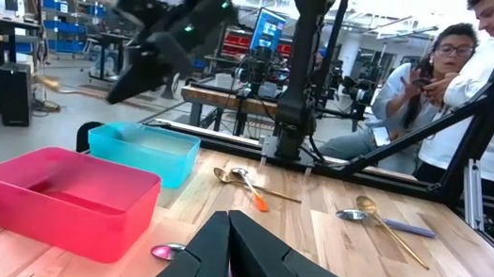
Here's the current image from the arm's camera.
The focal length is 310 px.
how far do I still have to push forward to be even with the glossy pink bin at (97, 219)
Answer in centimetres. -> 18.1 centimetres
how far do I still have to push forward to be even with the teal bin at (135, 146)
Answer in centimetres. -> 41.3 centimetres
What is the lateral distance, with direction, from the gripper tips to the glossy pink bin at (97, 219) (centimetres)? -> Left: 11.9 centimetres
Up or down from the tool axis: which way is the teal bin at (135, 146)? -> Down
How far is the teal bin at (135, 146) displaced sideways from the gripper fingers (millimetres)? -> Left: 128 millimetres
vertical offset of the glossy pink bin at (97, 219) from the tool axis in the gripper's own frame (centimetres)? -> Down: 9.7 centimetres
